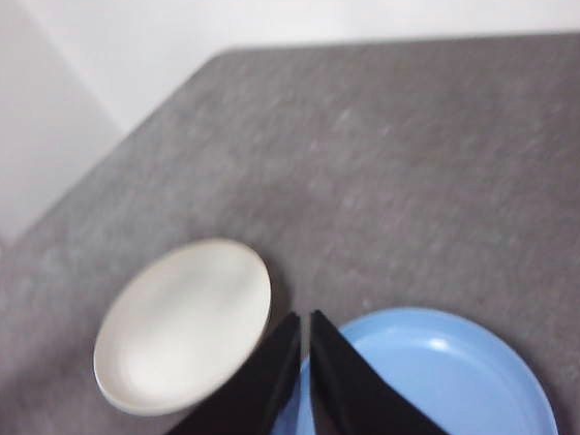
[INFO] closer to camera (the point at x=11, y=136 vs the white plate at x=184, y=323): white plate at x=184, y=323
